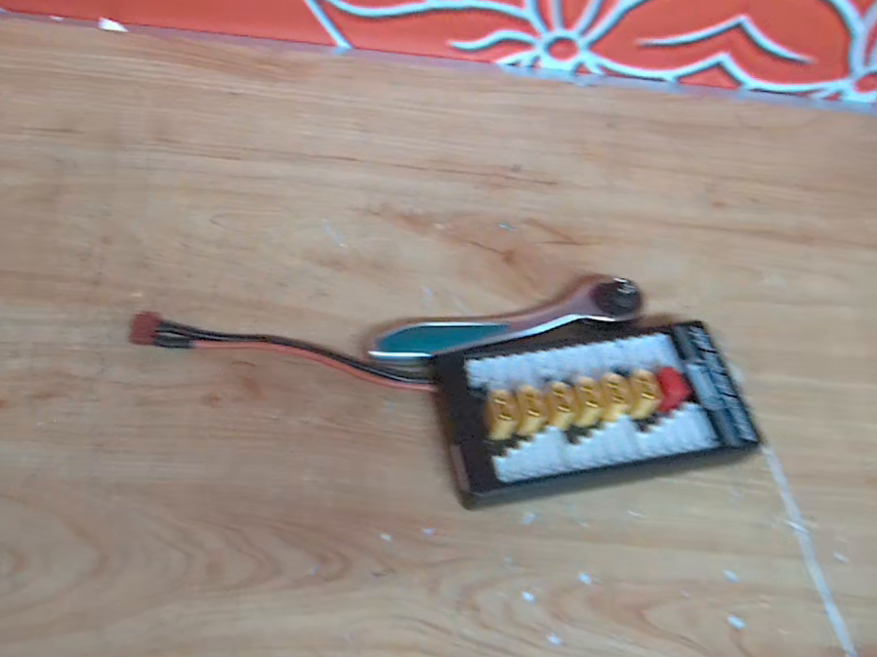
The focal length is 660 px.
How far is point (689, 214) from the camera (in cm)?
39.8
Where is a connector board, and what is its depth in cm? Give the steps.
Pixel: (570, 415)
Opposite edges: (447, 432), (734, 383)
Size in pixels = sqrt((734 - 447)**2 + (432 - 383)**2) = 291 px
Actual size ~ 14.1 cm
Depth = focal length * actual size / size in pixels = 660 * 14.1 / 291 = 32.0 cm
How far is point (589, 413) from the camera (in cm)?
29.6
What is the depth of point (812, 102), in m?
0.471
